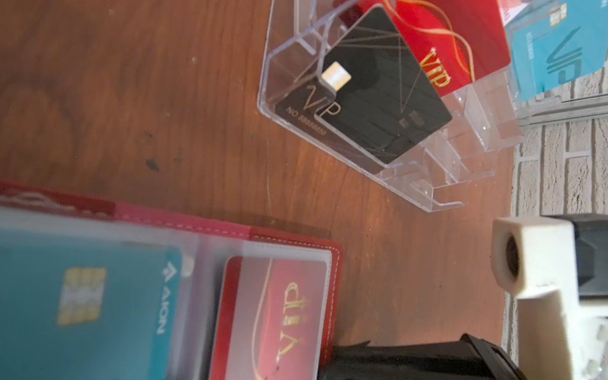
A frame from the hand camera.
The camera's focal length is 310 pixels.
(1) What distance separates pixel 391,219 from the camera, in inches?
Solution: ~8.4 in
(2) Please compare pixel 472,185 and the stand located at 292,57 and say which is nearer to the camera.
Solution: The stand located at 292,57
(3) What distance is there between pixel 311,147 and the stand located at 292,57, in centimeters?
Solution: ~4.1 cm
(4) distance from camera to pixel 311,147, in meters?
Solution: ~0.152 m
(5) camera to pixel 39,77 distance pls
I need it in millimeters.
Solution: ~83 mm
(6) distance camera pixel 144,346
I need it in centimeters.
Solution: ~8.3 cm
